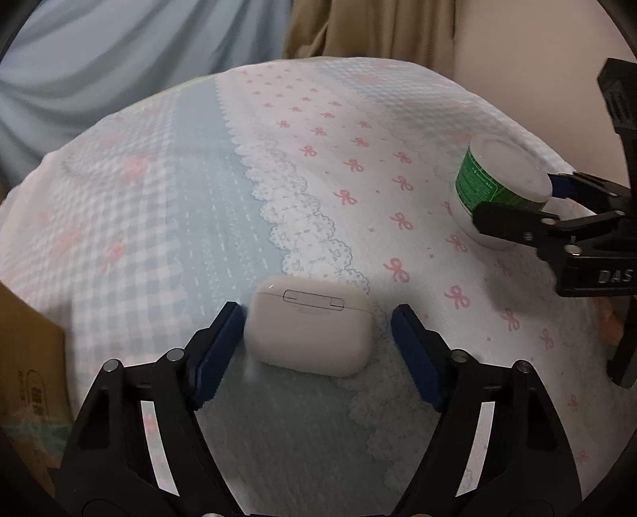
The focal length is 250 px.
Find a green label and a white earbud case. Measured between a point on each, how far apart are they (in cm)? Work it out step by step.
Green label: pixel (501, 191), depth ~ 10.7 cm
White earbud case: pixel (309, 326), depth ~ 9.0 cm
Gap across the image ~ 12.3 cm
Depth gap = 10.7 - 9.0 = 1.7 cm
Total distance = sqrt(gap across the image**2 + depth gap**2) = sqrt(12.3**2 + 1.7**2) = 12.4 cm
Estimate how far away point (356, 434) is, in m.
0.073
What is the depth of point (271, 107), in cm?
23.3
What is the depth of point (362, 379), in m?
0.089
